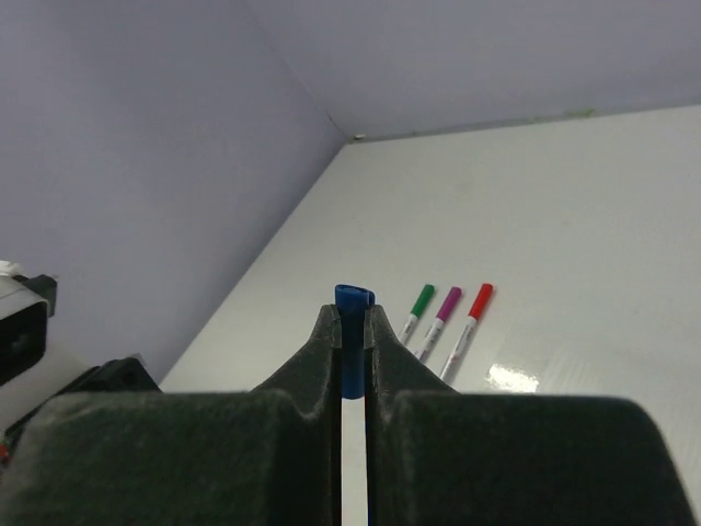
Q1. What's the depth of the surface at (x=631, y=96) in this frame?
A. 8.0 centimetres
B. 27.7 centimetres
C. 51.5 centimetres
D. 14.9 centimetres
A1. C.

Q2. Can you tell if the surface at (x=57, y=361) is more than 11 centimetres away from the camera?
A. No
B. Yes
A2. B.

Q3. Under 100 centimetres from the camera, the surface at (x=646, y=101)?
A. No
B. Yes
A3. B.

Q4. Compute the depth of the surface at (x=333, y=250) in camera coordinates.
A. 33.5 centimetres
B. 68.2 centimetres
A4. B.

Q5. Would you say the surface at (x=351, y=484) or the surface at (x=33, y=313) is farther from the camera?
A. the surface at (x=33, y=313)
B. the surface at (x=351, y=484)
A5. B.

